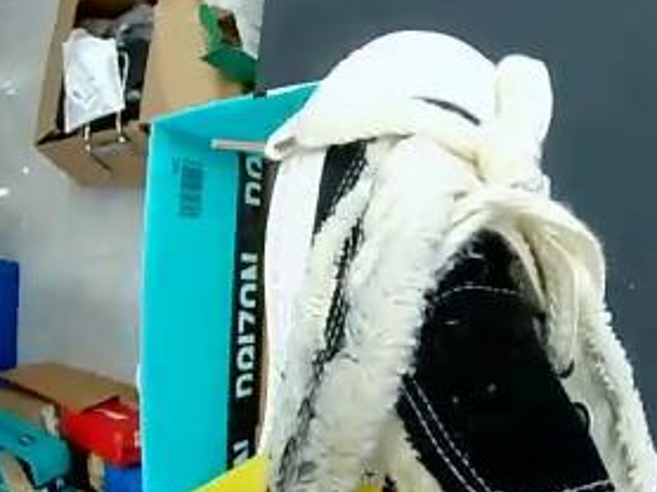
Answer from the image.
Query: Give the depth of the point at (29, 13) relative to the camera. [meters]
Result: ~1.988 meters
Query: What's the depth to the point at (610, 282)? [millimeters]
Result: ~320 millimeters
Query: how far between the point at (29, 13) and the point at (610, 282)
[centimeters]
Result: ~266.2 centimeters
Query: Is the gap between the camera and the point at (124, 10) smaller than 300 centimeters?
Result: yes
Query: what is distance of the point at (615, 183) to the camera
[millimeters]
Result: ~322 millimeters
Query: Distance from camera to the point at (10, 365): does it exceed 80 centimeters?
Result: yes
